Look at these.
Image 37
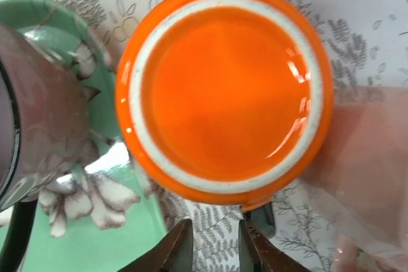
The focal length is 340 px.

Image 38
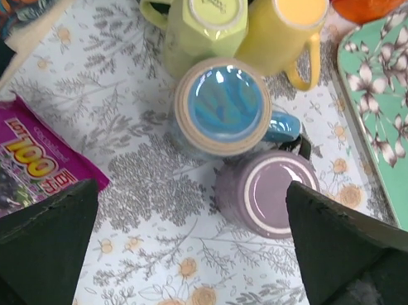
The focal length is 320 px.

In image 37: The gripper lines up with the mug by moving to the left.
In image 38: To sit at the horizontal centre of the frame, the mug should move left.
